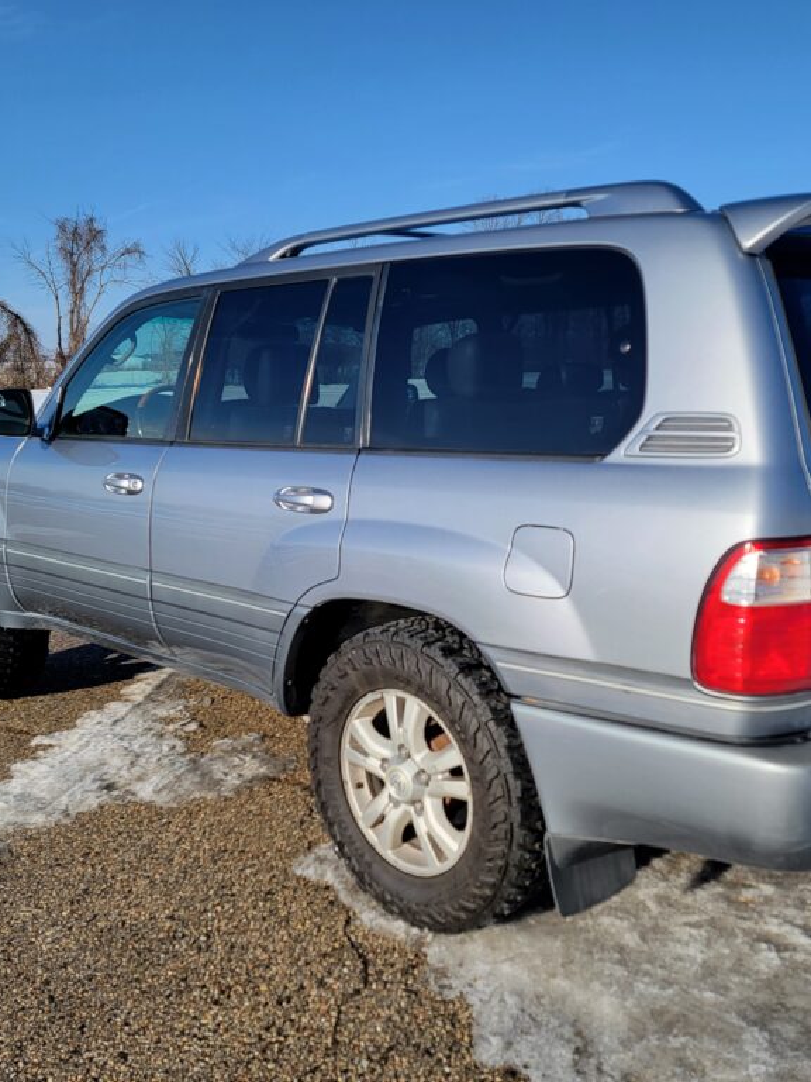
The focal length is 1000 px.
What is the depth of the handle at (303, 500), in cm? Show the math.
Edge pixels: (274, 497), (334, 503)
Physical size ~ 16.2 cm
Size in pixels = sqrt((334 - 274)**2 + (503 - 497)**2) = 60 px
Depth = focal length * physical size / size in pixels = 1000 * 16.2 / 60 = 270.0 cm
